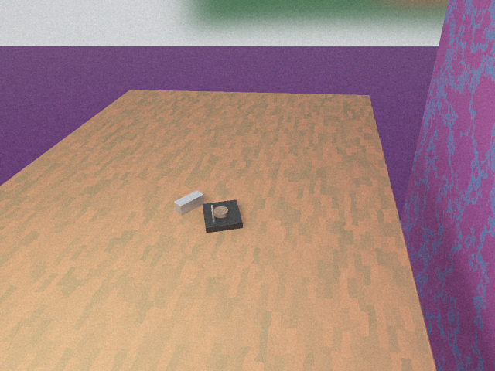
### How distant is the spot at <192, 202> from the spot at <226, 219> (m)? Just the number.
0.08

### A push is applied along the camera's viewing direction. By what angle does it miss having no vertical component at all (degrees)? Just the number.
32

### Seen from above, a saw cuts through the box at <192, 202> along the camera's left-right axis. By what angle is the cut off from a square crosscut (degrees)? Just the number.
48

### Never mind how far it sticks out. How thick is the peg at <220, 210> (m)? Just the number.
0.03

